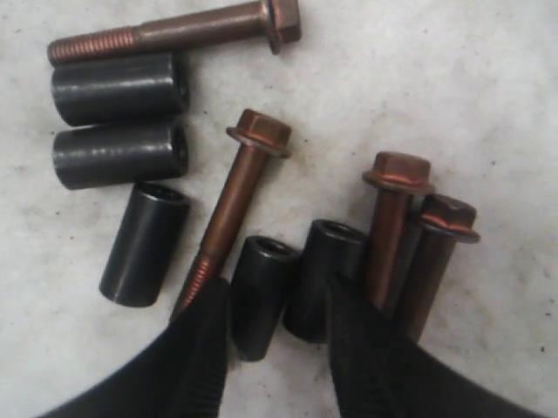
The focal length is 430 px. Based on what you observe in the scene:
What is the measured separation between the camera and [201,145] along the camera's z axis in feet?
0.429

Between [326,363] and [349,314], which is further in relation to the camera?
[326,363]

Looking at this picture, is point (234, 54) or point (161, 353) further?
point (234, 54)

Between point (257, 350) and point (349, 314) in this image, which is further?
point (257, 350)

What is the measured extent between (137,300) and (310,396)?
0.212 ft

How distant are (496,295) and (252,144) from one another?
9.1 cm

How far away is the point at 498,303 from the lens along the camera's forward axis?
13.6cm

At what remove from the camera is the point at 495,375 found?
0.139m

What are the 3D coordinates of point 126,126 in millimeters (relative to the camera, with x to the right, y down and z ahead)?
(-42, -17, 118)

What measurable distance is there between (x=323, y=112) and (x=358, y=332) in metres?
0.067

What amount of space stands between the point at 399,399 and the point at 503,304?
0.293 ft

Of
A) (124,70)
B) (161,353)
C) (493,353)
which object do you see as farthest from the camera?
(493,353)

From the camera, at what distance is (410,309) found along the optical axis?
0.125 meters

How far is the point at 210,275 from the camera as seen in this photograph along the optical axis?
0.128 m

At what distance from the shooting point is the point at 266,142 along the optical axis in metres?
0.117

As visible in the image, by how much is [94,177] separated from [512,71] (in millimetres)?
124

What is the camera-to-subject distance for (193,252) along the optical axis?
0.136 metres

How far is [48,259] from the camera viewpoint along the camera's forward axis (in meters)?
0.136

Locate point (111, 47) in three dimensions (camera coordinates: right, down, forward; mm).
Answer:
(-46, -38, 117)

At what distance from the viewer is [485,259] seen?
0.134m

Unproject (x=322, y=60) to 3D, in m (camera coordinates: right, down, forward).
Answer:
(0.013, -0.038, 0.127)

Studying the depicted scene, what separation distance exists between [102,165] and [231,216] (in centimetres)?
3.8

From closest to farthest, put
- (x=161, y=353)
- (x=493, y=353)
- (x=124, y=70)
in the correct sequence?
(x=161, y=353) → (x=124, y=70) → (x=493, y=353)
